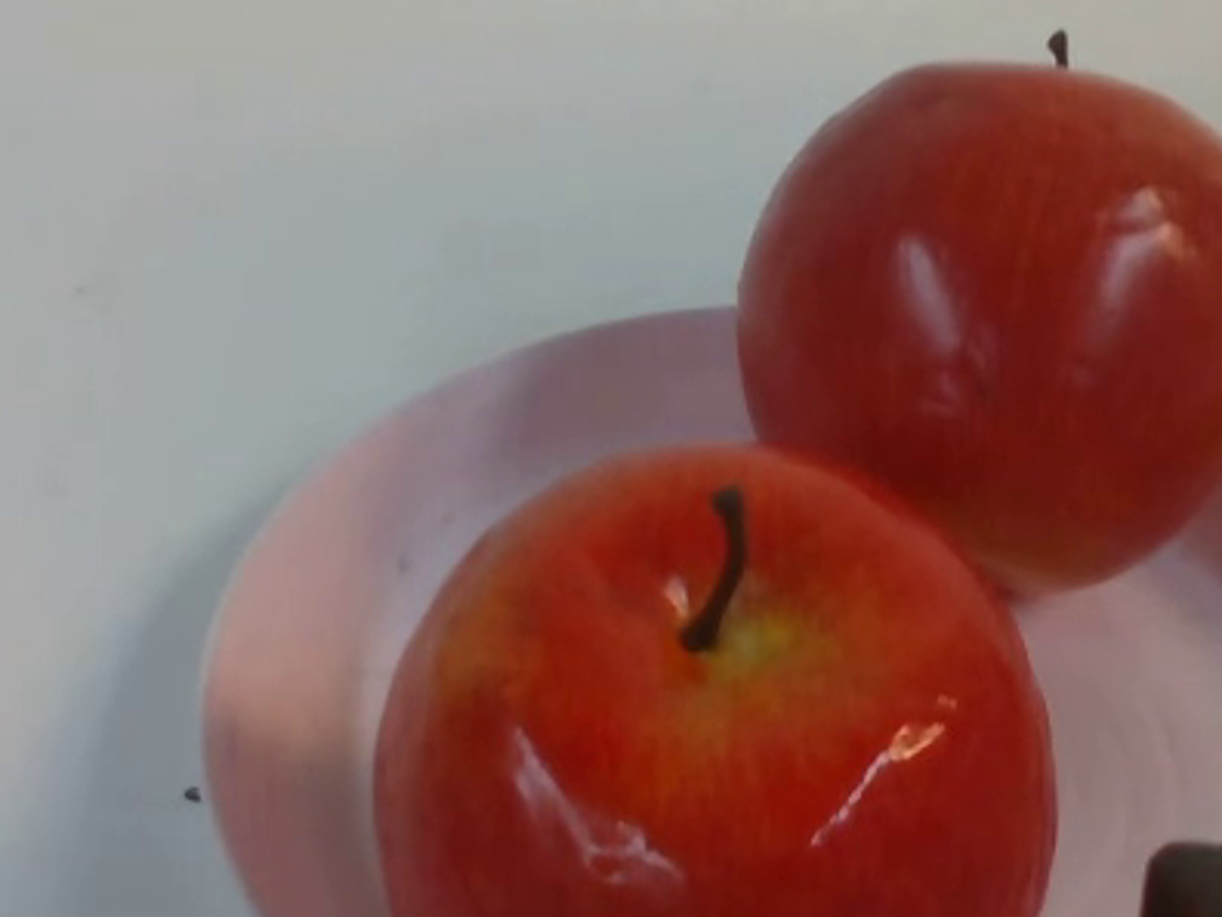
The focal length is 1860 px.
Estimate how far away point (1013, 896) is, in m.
0.205
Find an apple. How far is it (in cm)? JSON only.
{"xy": [717, 782], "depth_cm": 18.8}
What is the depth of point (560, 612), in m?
0.198
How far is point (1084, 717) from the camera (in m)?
0.286
